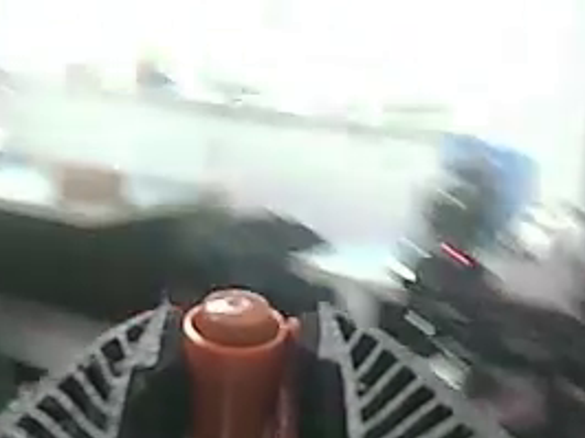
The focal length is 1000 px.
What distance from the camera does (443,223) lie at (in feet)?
4.364

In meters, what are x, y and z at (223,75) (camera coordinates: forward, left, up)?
(2.162, 0.151, 0.312)

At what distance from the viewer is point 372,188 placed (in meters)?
2.025

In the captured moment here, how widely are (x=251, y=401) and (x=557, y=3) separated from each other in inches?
68.20

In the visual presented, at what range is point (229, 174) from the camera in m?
2.192

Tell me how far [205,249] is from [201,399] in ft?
5.912

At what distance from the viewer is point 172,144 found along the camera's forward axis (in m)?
2.255

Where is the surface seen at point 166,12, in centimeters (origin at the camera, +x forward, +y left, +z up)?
(221.4, 28.4, 46.3)

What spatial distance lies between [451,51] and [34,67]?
42.70 inches

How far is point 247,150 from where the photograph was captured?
216.1 cm

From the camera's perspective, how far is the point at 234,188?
2.190 meters

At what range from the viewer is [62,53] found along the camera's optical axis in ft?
7.790

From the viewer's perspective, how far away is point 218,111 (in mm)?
2178

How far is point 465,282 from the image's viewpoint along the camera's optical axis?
1.321 metres

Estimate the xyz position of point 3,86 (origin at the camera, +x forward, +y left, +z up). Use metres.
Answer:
(2.466, 0.716, 0.327)
